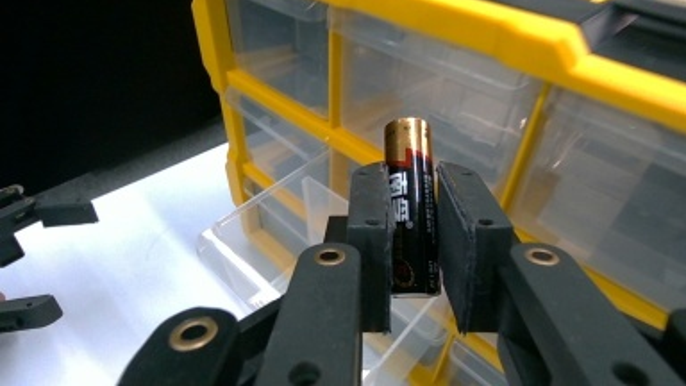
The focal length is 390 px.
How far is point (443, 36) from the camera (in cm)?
16.6
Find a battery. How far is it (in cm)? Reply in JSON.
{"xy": [409, 206], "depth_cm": 10.1}
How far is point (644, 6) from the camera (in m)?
0.176
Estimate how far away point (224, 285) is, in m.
0.407
